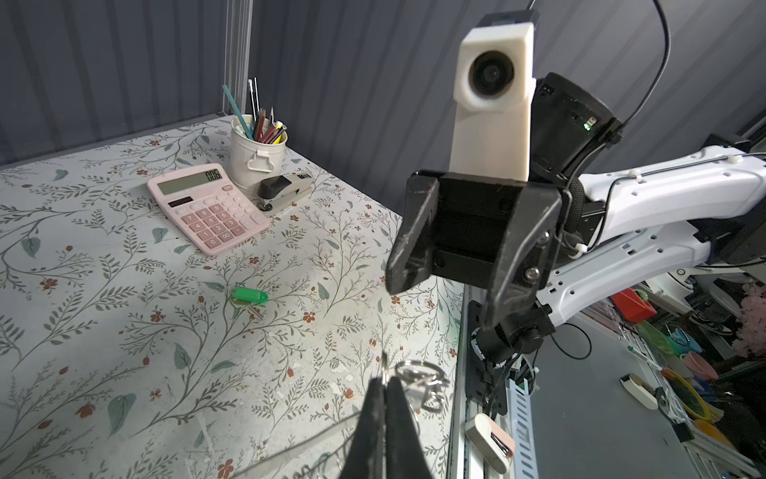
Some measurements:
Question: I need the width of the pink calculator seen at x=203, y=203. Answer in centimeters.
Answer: 15.1

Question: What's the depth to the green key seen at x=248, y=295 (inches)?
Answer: 15.0

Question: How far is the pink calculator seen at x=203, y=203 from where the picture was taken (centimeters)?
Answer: 43.7

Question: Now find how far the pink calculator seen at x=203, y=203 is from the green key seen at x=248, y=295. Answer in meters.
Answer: 0.173

